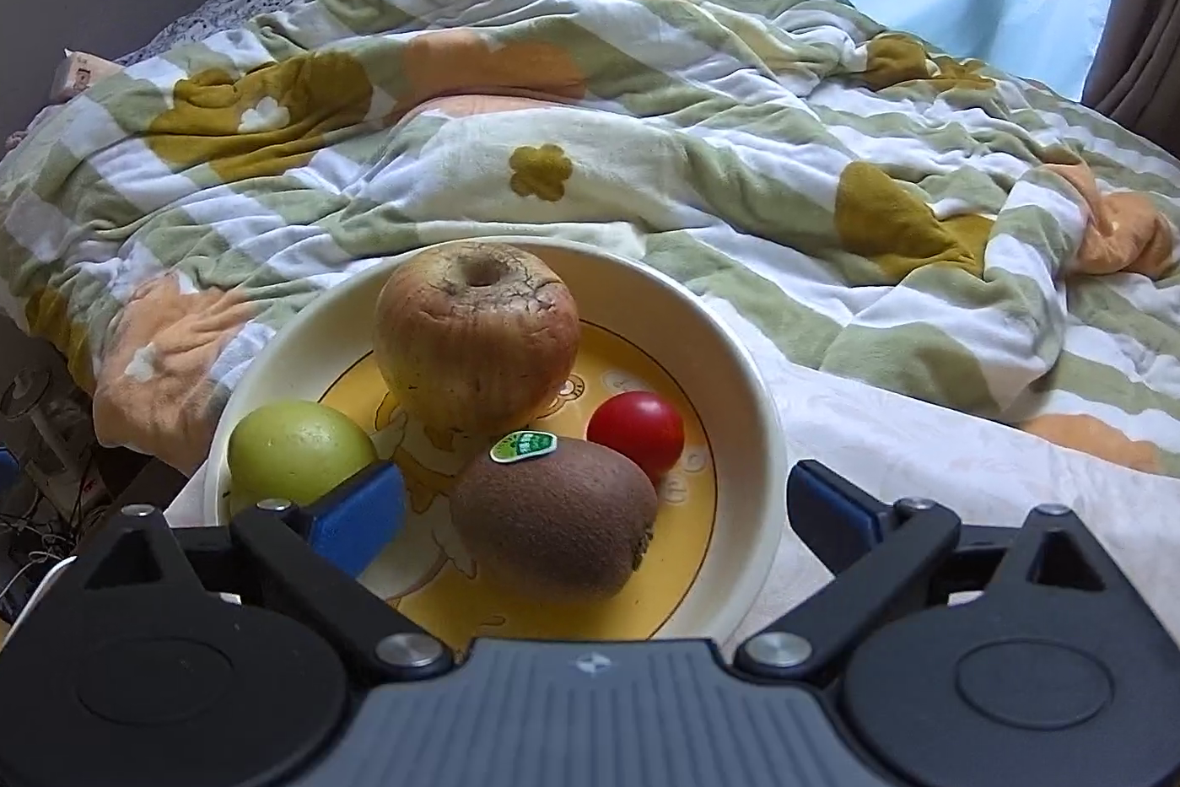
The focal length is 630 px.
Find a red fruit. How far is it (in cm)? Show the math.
Pixel: (632, 423)
Edge pixels: (601, 405), (681, 454)
Span in the image = √((681 - 601)² + (454 - 405)²) = 94 px
Real span ≈ 3.1 cm
Depth = focal length × real span / span in the image = 630 × 3.1 / 94 = 20.8 cm
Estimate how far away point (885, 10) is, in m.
1.103
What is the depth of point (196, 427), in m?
0.477
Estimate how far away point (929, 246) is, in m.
0.526
